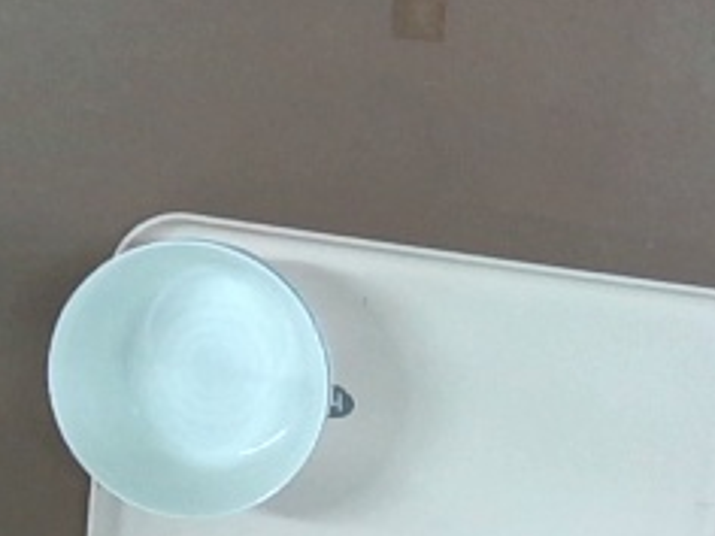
### Can the hand, opened 70 mm, get around the light blue cup seen at (186,352)? (Y/N)
N

### please estimate depth for the light blue cup seen at (186,352)
532 mm.

